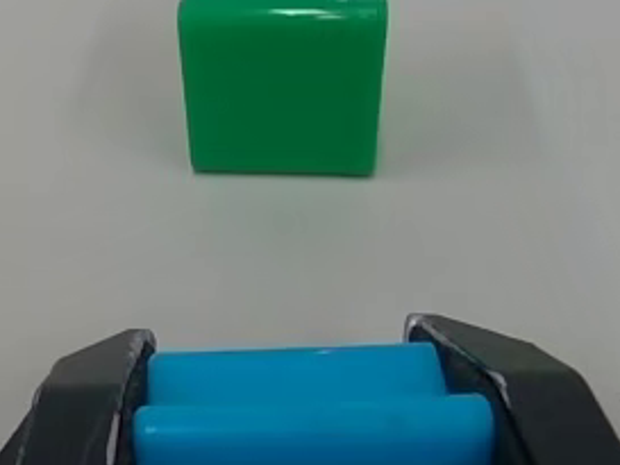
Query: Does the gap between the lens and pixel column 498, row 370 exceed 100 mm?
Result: Nope
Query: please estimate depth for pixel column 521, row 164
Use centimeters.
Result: Roughly 15.0 cm.
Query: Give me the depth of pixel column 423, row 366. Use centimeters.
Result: I'd estimate 8.8 cm.
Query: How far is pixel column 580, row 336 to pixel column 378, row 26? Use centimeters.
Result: Estimated: 5.1 cm.
